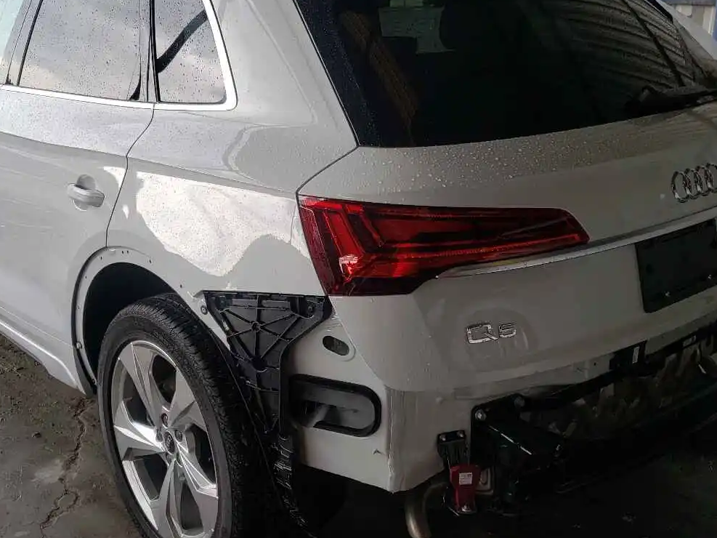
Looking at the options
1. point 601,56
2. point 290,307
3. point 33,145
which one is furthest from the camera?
point 33,145

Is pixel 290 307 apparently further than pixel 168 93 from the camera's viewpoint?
No

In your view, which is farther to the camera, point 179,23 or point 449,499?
point 179,23

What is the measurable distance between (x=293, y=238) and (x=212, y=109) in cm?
51

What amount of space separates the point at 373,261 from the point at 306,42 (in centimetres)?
57

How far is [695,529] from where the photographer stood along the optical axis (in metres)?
2.78

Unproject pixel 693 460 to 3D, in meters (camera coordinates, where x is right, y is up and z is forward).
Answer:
(1.15, -0.66, 3.16)

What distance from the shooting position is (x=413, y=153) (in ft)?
6.05

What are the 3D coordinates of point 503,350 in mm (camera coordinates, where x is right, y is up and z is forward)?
(297, -166, 1853)

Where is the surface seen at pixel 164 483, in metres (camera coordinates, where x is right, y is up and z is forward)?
(-0.55, -0.60, 2.49)

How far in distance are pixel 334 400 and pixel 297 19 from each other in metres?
0.87

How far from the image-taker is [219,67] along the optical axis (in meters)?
2.20

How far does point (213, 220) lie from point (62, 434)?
1.65m

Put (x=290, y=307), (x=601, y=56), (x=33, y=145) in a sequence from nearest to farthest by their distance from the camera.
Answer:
(x=290, y=307) < (x=601, y=56) < (x=33, y=145)

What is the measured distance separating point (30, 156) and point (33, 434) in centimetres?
117

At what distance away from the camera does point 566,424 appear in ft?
6.77

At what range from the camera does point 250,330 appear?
2.00 meters

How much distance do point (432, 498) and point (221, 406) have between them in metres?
0.54

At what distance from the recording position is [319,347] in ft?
6.24

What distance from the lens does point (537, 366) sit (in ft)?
6.21

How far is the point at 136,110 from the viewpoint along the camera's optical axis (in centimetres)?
240

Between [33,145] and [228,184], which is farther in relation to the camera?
[33,145]

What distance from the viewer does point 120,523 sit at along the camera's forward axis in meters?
2.79
